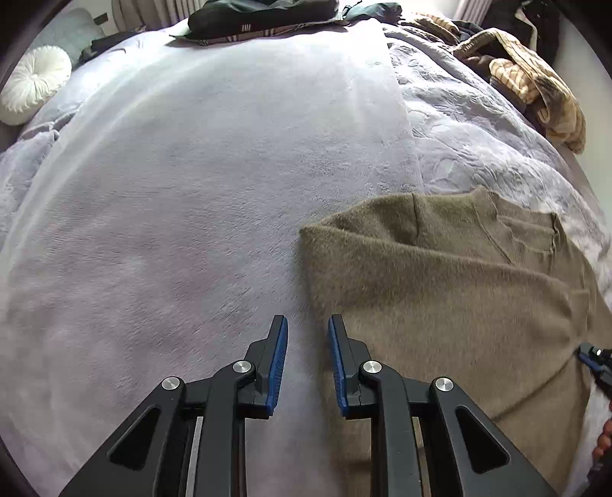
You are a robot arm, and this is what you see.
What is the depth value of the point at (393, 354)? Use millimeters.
The camera is 136 millimeters from the point at (393, 354).
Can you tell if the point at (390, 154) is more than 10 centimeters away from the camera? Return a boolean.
true
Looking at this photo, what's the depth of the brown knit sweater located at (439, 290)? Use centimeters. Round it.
About 15 centimeters.
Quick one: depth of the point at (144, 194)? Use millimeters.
Approximately 167 millimeters.
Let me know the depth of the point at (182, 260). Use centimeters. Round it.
Maybe 16 centimeters.
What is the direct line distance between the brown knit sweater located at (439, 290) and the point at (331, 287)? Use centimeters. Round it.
About 8 centimeters.
